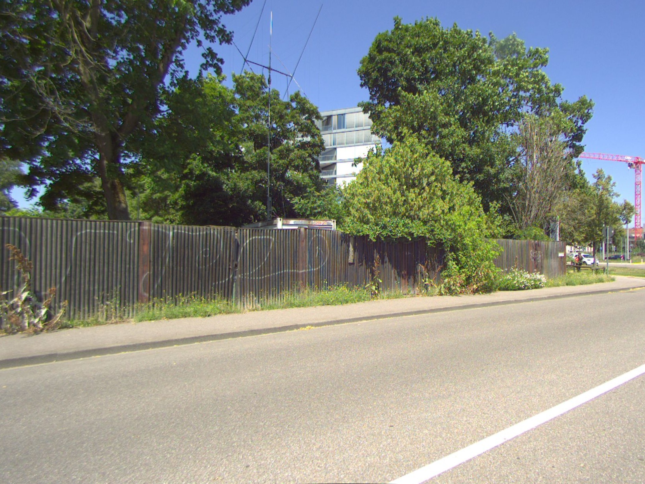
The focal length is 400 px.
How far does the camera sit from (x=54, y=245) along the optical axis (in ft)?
26.9

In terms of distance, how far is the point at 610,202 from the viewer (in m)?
32.5

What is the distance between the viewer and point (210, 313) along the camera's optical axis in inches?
363

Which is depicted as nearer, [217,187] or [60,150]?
[60,150]

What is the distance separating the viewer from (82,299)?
27.6 ft

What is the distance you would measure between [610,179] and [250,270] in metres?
36.5

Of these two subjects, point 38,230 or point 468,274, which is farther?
point 468,274

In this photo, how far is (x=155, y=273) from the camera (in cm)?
916

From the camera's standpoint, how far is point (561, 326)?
7.68 meters

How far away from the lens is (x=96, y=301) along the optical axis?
27.8 feet

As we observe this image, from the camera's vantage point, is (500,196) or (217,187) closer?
(500,196)

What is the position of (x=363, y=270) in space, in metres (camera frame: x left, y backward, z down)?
(-1.28, -12.36, 0.84)

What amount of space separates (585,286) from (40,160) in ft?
68.5

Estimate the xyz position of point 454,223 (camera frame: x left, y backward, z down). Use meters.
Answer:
(-4.83, -14.20, -0.64)

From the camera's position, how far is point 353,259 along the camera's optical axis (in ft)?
39.8

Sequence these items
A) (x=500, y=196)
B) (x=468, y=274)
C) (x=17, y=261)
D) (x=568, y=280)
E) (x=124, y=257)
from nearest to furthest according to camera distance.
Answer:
(x=17, y=261) → (x=124, y=257) → (x=468, y=274) → (x=568, y=280) → (x=500, y=196)

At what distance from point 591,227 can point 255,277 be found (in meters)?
37.3

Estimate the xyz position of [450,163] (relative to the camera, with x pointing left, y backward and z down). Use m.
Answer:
(-6.82, -20.69, -3.98)

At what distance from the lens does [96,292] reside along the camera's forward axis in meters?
8.52

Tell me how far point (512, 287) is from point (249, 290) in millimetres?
10510

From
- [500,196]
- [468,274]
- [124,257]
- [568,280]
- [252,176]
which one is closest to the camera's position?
[124,257]

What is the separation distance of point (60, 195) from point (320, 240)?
15.1 m

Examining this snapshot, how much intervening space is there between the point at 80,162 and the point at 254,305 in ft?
43.4
